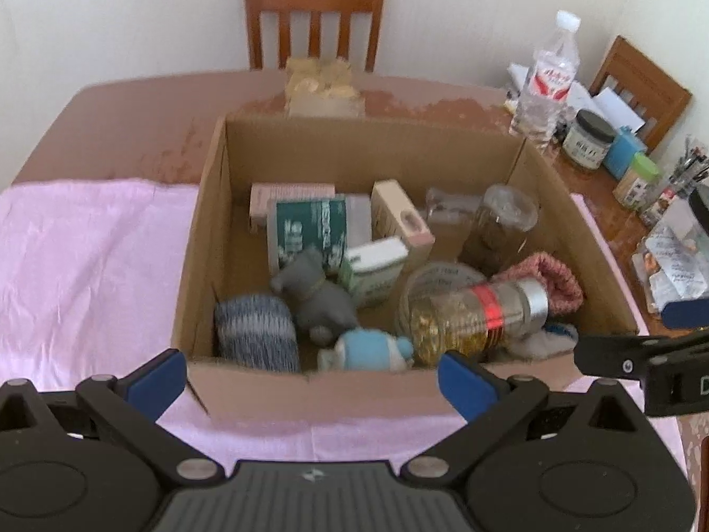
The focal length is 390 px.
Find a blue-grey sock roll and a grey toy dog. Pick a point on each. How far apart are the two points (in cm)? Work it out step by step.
Blue-grey sock roll: pixel (257, 333), depth: about 25.0 cm
Grey toy dog: pixel (324, 314), depth: about 25.7 cm
Difference across the image: about 4.5 cm
Depth difference = 25.7 - 25.0 = 0.7 cm
Distance = sqrt(difference across the image^2 + depth difference^2) = sqrt(4.5^2 + 0.7^2) = 4.6 cm
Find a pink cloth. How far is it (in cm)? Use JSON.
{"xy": [67, 292], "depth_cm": 29.9}
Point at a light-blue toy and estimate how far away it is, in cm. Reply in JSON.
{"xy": [359, 349], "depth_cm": 22.5}
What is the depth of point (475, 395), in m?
0.10
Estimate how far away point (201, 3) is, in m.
0.88
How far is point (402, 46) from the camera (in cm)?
102.8
